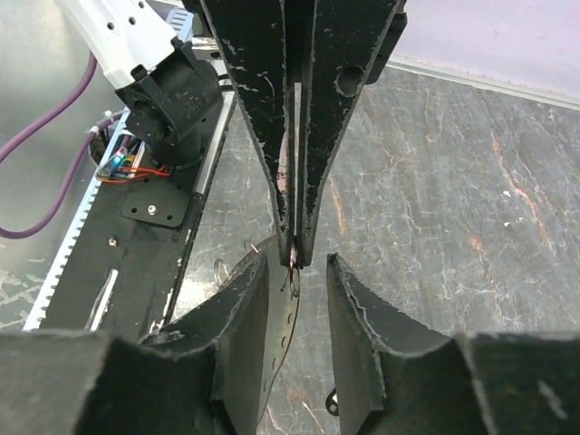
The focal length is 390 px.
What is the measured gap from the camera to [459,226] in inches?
19.08

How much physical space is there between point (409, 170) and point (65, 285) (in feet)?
1.380

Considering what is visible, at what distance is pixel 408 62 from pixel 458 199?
0.796ft

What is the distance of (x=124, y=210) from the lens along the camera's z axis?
43.7cm

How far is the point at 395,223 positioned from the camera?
1.563 feet

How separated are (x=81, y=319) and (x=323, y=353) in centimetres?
24.5

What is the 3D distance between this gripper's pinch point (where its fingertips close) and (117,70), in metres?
0.275

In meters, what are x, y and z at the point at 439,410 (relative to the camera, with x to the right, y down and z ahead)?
(0.016, 0.021, 0.042)

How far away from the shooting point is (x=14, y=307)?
15.32 inches

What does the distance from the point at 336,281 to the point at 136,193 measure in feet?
1.253

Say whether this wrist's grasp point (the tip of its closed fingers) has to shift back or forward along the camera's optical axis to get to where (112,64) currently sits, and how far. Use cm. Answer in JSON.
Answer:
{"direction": "forward", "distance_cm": 18.3}

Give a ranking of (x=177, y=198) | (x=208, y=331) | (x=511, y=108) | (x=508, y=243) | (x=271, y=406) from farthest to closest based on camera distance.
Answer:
(x=511, y=108), (x=508, y=243), (x=177, y=198), (x=271, y=406), (x=208, y=331)

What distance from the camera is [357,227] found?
1.538ft

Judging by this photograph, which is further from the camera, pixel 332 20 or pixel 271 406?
pixel 271 406

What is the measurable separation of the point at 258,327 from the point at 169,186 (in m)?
0.366

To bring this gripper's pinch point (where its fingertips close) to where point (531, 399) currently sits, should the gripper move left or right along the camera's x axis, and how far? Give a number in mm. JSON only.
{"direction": "right", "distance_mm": 16}

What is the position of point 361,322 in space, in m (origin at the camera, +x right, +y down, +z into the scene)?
(0.015, 0.022, 0.083)

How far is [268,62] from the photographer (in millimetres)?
106

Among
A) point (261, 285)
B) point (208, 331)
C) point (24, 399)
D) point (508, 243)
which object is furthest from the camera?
point (508, 243)

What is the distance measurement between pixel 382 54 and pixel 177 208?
354 millimetres

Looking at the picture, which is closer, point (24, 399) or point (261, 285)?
point (24, 399)

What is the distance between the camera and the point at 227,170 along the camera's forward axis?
483 mm

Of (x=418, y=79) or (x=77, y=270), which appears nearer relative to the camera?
(x=77, y=270)

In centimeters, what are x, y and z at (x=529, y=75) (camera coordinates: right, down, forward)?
(40.8, -24.1, 65.0)

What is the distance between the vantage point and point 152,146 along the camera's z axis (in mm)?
420

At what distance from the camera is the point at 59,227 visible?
1.407 feet

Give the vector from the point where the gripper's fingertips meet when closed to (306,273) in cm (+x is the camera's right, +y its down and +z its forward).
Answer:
(1.6, 4.5, 28.9)
